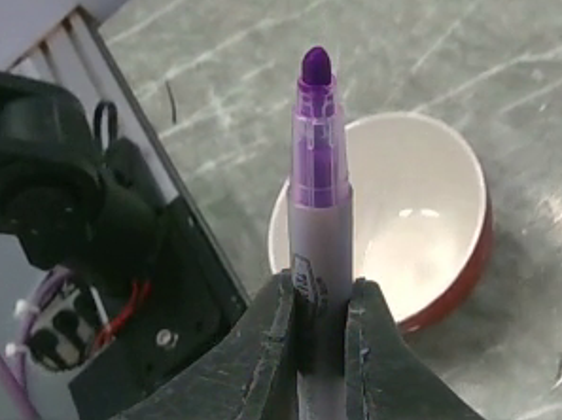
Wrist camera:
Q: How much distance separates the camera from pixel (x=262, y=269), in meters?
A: The photo places pixel (x=262, y=269) at a depth of 0.461 m.
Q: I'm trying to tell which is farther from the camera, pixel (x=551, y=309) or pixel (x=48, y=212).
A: As for pixel (x=551, y=309) and pixel (x=48, y=212), the farther away is pixel (x=48, y=212).
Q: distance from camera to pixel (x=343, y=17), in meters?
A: Pixel (x=343, y=17) appears at a camera distance of 0.525 m.
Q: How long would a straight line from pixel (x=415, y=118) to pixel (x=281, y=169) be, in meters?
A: The segment joining pixel (x=415, y=118) and pixel (x=281, y=169) has a length of 0.140 m.
